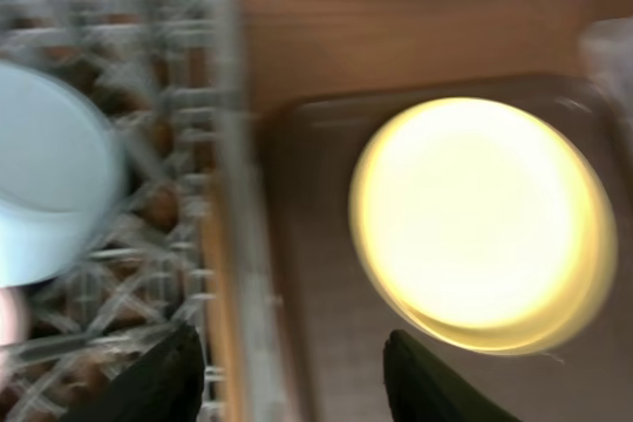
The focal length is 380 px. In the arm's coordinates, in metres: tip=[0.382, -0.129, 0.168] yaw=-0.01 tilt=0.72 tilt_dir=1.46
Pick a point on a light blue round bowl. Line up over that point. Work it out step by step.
Light blue round bowl: pixel (15, 165)
Spot straight below the gripper: (269, 325)
Offset right in the picture ≈ -0.118 m
Offset up in the picture ≈ 0.070 m
Picture right, in the arm's axes = (cos(yaw), sin(yaw)) = (cos(-0.01), sin(-0.01)) = (1.000, -0.010)
Picture up, in the arm's axes = (-sin(yaw), cos(yaw)) = (0.010, 1.000)
Move = offset right * picture right + offset up * picture up = -0.118 * (1.000, -0.010) + 0.070 * (0.010, 1.000) = (-0.117, 0.071) m
New position = tip + move = (0.382, -0.129) + (-0.117, 0.071) = (0.265, -0.058) m
Distance to move = sqrt((-0.117)^2 + 0.071^2) = 0.137 m
Already lined up (within 0.02 m)? 0.137 >= 0.02, so no
